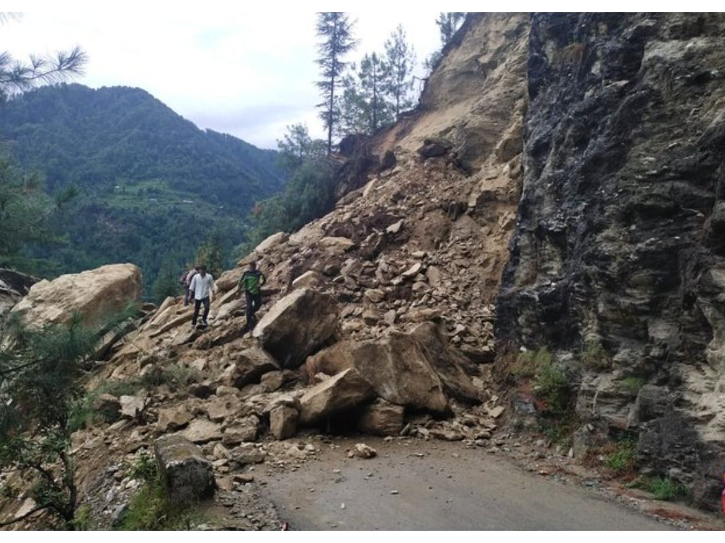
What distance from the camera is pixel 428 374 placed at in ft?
32.6

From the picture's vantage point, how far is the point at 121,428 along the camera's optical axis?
33.7 feet

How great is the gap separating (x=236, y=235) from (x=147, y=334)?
39.8 m

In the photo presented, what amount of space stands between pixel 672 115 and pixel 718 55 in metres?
0.99

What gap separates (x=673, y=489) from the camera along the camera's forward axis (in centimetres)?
693

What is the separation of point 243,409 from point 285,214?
16.3 metres

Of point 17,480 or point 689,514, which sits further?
point 17,480

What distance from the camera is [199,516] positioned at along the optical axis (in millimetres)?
6308

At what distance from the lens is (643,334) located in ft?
28.1

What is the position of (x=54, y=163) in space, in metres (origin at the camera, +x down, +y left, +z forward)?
(-13.30, 37.83, 68.01)

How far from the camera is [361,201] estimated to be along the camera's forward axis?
20422 millimetres

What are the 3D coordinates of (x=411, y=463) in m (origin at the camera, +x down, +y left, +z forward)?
(2.84, -0.72, 8.19)

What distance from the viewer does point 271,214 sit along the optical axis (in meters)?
26.5

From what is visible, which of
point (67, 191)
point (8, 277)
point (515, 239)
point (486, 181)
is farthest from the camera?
point (8, 277)

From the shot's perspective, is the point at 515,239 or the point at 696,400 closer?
the point at 696,400

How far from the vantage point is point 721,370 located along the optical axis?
6914mm

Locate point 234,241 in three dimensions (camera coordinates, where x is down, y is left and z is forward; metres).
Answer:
(-2.81, 12.17, 52.52)

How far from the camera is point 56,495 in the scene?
7.41m

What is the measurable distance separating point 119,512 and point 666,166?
30.5 feet

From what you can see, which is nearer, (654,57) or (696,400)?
(696,400)

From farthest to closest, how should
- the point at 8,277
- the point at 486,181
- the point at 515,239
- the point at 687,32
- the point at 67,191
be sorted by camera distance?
the point at 8,277 → the point at 486,181 → the point at 515,239 → the point at 687,32 → the point at 67,191

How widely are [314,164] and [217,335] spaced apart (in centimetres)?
1342

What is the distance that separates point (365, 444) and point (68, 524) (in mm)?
4298
